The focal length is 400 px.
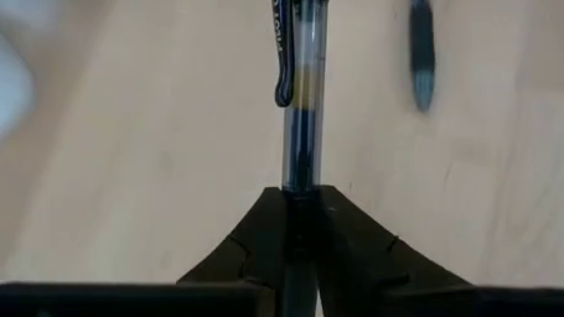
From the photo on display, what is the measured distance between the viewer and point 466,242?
0.178 meters

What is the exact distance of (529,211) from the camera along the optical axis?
175mm

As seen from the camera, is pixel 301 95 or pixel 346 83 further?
pixel 346 83

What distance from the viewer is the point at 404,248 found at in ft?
0.244

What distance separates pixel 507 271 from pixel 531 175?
42mm

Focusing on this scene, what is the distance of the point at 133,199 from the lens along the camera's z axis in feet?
0.705

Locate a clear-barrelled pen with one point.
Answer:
[300, 74]

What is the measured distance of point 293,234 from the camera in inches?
3.76

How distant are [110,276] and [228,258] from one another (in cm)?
17.0

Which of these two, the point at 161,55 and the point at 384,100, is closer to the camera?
the point at 384,100

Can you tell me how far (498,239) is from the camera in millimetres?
176

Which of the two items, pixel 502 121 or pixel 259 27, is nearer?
pixel 502 121

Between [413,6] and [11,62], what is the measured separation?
0.742 feet

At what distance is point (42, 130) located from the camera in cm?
23.7

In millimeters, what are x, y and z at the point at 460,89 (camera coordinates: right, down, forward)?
(83, -32, 190)

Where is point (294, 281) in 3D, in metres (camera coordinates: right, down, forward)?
(0.003, 0.028, 0.093)

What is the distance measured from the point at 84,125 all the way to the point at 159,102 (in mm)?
50

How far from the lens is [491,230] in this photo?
177 mm
